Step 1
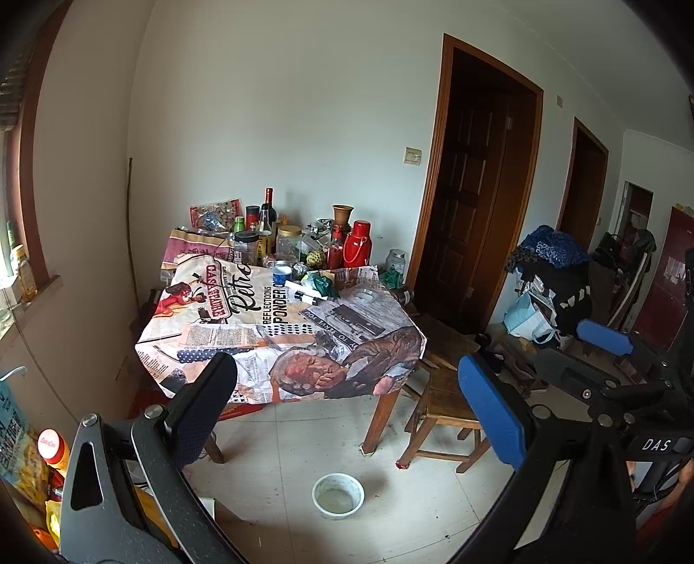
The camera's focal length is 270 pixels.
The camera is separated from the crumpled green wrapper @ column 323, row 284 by 74.7 cm.
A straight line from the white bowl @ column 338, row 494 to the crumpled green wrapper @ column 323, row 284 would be 85.9 cm long.
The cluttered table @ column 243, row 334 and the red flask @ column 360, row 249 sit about 52.4 cm from each other.
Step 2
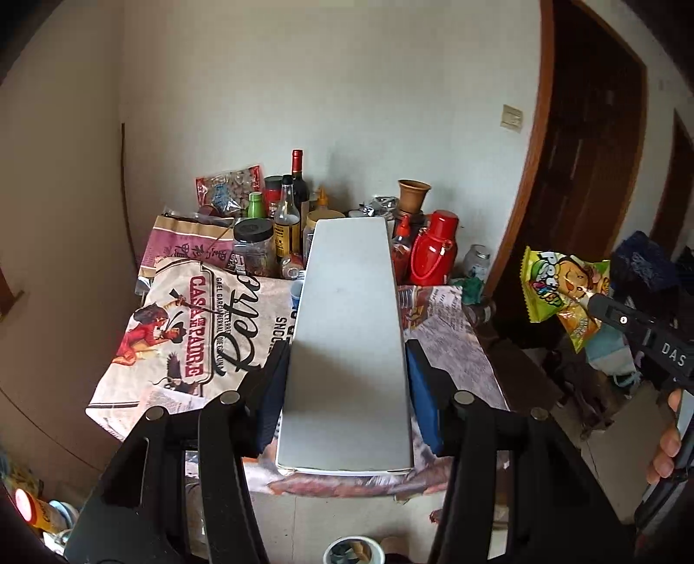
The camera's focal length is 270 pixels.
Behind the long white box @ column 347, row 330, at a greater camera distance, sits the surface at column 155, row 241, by 43.6 cm.
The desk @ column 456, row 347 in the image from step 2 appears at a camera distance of 49.2 cm.
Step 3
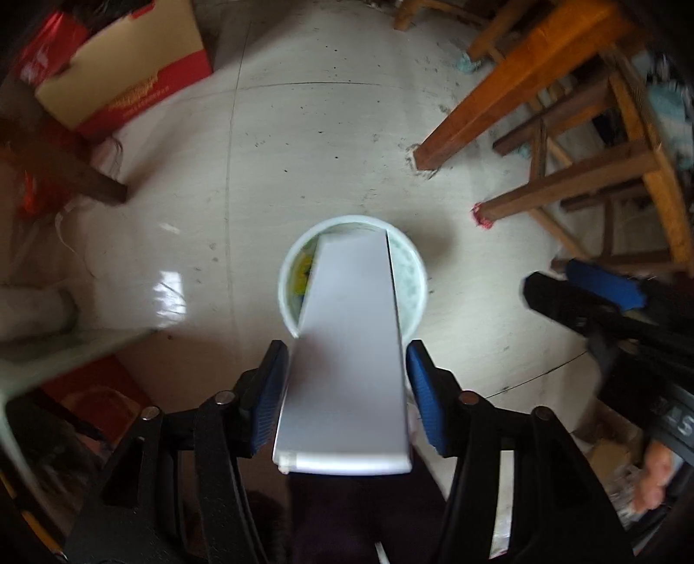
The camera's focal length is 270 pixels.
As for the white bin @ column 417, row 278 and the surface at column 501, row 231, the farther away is the surface at column 501, row 231.
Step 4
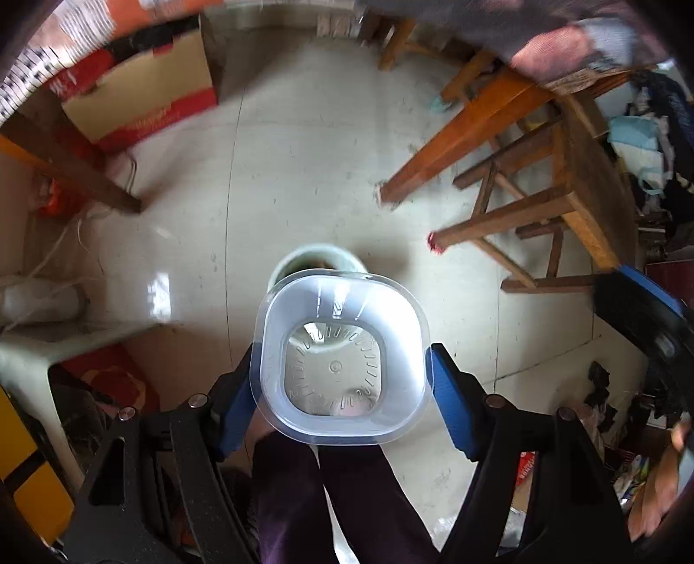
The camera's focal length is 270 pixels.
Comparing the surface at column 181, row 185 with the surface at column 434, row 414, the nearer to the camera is the surface at column 181, row 185.
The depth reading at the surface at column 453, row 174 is 71.7 cm.
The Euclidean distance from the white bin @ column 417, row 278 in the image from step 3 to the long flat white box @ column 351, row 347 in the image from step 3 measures 23.3 cm.
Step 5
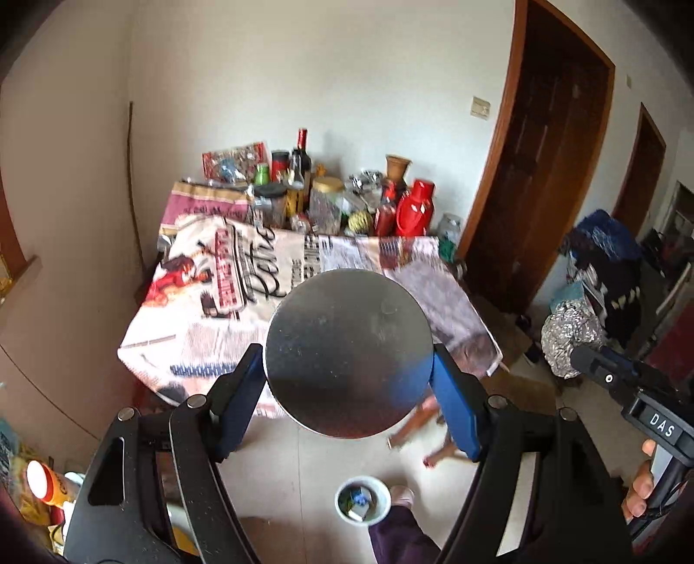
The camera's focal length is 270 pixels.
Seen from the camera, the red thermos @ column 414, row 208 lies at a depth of 71.6 cm.
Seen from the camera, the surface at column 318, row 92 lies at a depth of 75.7 cm.
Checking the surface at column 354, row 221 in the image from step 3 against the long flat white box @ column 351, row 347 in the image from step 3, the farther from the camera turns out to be the surface at column 354, row 221 in the image from step 3.
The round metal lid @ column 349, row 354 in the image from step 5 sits 9.6 cm from the camera.
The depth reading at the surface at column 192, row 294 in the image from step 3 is 43.3 cm.
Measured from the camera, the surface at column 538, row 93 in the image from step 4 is 18.2 cm away.
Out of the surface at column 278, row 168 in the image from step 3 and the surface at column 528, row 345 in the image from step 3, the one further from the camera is the surface at column 528, row 345 in the image from step 3.
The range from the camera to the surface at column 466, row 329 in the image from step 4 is 70.4 cm.
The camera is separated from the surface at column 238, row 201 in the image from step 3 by 44.8 cm.
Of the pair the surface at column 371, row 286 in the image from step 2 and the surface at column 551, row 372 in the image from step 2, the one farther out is the surface at column 551, row 372 in the image from step 2.
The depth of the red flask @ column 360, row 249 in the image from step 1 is 96.9 cm.
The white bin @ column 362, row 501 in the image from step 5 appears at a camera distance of 67.4 cm.
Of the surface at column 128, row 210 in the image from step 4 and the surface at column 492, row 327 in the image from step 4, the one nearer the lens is the surface at column 128, row 210 in the image from step 4.
